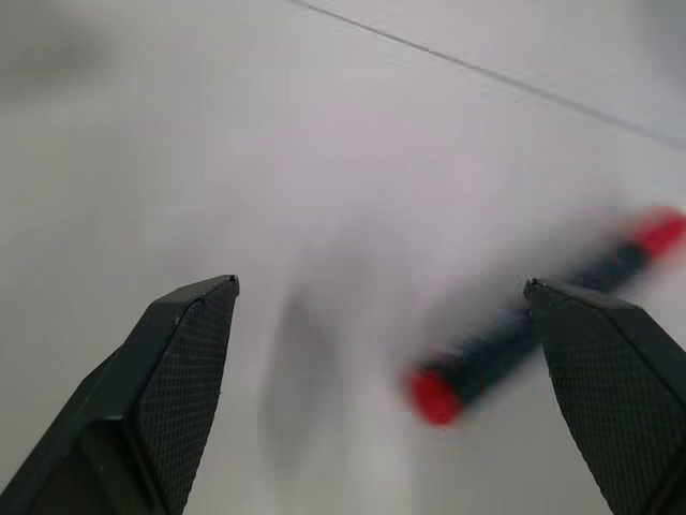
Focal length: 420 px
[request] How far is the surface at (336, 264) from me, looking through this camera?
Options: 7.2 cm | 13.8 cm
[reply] 13.8 cm
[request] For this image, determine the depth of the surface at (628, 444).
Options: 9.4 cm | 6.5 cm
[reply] 6.5 cm
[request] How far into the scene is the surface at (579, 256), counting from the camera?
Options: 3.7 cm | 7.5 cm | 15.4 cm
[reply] 15.4 cm
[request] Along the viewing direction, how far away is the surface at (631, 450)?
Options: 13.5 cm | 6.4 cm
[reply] 6.4 cm
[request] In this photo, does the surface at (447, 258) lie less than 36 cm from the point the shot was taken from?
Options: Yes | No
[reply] Yes
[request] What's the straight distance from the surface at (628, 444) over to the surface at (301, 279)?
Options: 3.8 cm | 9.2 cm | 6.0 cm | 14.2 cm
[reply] 9.2 cm
